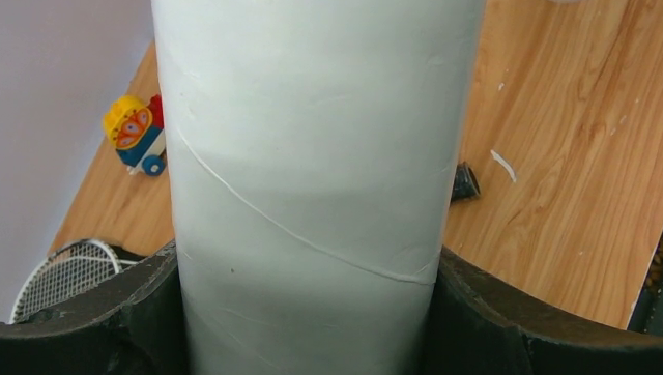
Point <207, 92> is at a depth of 7 cm.
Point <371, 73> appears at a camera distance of 7 cm.
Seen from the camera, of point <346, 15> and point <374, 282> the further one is point <374, 282>.
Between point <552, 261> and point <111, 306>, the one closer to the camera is point <111, 306>.
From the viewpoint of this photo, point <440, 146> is 8 cm away.
